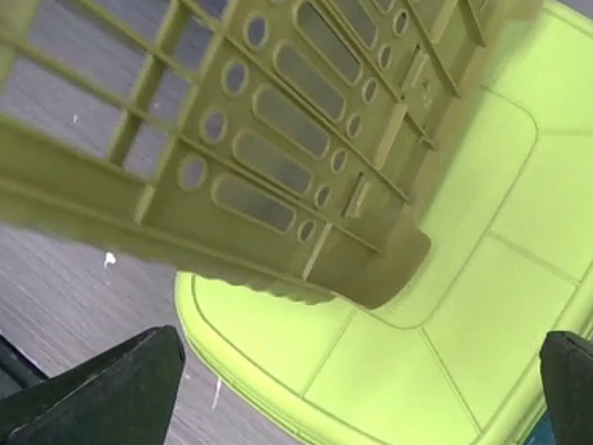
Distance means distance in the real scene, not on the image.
Q: What distance separates the spot at pixel column 368, row 153 from the spot at pixel column 502, row 118?
A: About 127mm.
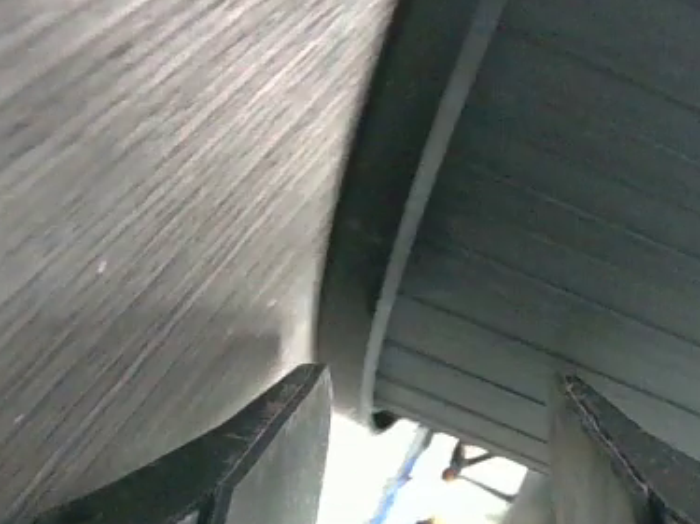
Q: What distance separates the spot at pixel column 693, row 342 from the spot at pixel column 346, row 262?
A: About 74mm.
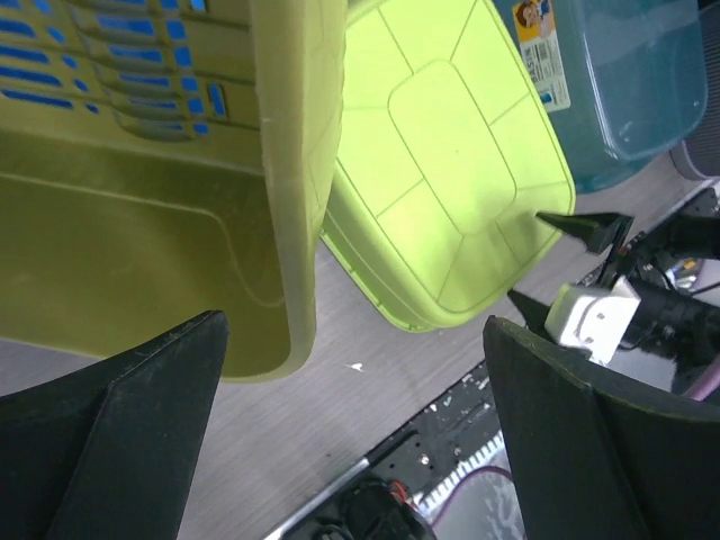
Q: What distance separates the spot at pixel column 173, row 501 from the spot at pixel column 434, row 206?
A: About 354mm.
